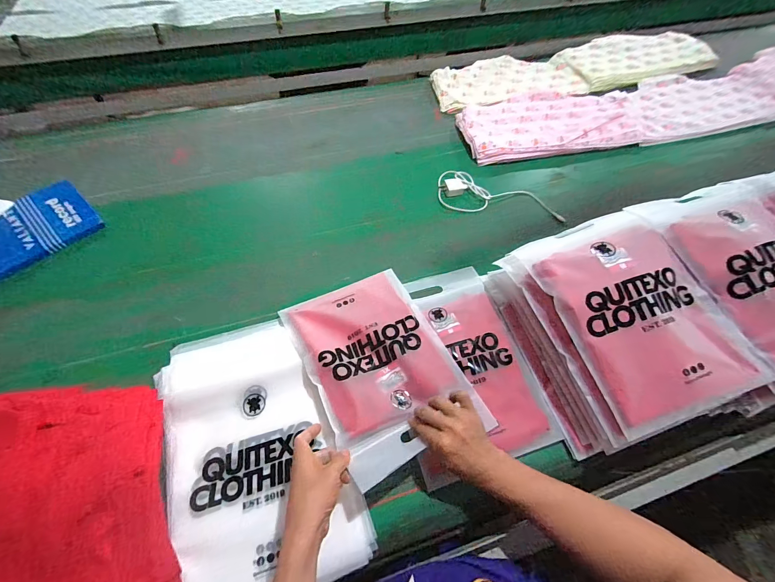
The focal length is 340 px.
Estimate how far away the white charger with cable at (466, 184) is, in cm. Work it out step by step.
Edge pixels: (438, 202), (561, 215)
Physical span ≈ 30.3 cm
Span in pixels = √((561 - 438)² + (215 - 202)²) = 124 px
Depth = focal length · physical span / span in pixels = 340 · 30.3 / 124 = 83.1 cm
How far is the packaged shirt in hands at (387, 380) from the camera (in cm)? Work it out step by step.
Edge pixels: (337, 289), (419, 452)
Physical span ≈ 31.5 cm
Span in pixels = √((419 - 337)² + (452 - 289)²) = 182 px
Depth = focal length · physical span / span in pixels = 340 · 31.5 / 182 = 58.8 cm
